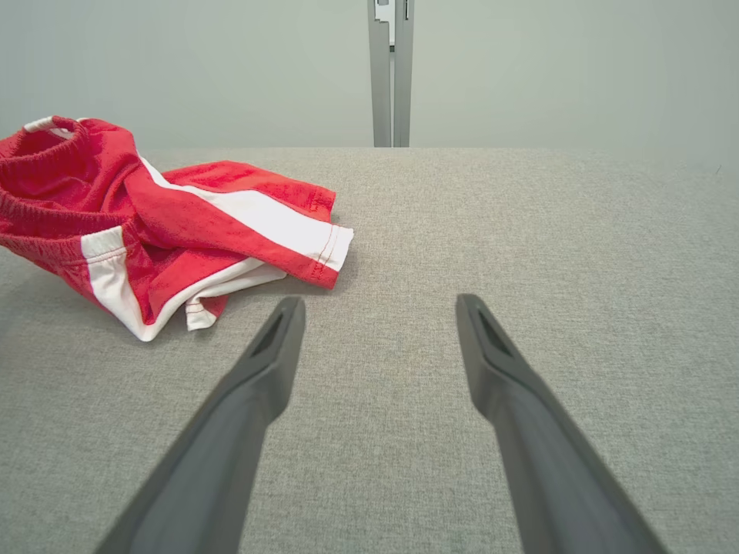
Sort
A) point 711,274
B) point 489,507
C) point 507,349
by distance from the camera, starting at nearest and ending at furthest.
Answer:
point 507,349 < point 489,507 < point 711,274

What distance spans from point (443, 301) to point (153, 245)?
0.703 ft

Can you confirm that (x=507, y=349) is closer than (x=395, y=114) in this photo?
Yes

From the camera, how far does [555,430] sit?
2.66 inches

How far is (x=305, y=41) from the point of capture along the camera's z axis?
2.228ft

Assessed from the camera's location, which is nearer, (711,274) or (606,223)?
(711,274)

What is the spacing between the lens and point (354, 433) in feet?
0.70

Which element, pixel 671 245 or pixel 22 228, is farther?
pixel 671 245

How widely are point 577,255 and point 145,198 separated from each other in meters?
0.33

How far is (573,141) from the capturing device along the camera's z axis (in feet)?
2.44

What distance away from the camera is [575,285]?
28.1cm

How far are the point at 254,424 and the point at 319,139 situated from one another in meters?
0.79

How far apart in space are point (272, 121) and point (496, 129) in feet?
1.49

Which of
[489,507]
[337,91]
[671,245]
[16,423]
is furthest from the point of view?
[337,91]

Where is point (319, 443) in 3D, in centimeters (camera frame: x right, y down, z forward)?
(-2.8, 9.2, 21.0)

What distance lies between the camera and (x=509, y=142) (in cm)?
76.2

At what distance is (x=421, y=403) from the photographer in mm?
222

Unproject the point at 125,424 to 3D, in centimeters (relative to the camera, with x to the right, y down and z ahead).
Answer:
(-14.5, 8.8, 22.1)

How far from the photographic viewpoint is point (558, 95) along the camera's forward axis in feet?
2.28

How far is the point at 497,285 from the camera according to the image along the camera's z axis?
28.2 cm

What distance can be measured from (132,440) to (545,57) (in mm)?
791

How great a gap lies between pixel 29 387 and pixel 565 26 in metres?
0.84

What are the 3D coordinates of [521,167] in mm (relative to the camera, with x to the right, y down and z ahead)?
(172, -124, 429)
